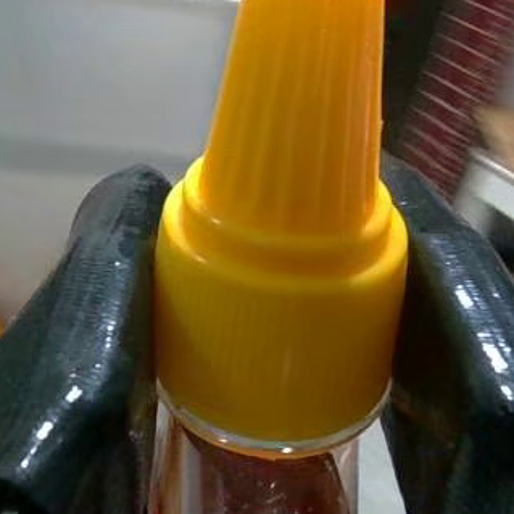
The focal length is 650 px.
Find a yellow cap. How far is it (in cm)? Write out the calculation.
Pixel: (281, 263)
Opposite edges: (180, 184), (390, 203)
Size in pixels = √((390 − 180)² + (203 − 184)²) = 211 px
Physical size ≈ 2.3 cm
Depth = focal length × physical size ÷ size in pixels = 650 × 2.3 ÷ 211 = 7.1 cm
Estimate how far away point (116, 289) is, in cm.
6.6
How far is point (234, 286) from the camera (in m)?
0.066
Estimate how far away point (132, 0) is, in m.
0.557
